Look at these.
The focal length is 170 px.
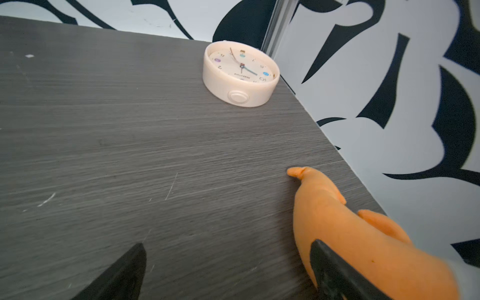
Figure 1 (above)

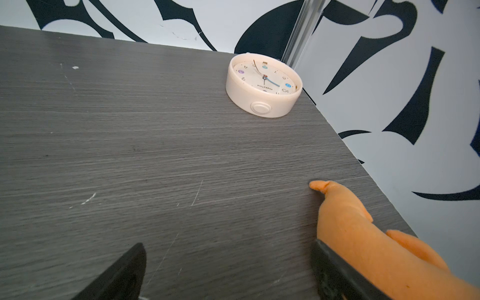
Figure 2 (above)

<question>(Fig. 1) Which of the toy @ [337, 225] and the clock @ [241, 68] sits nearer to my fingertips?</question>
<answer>toy</answer>
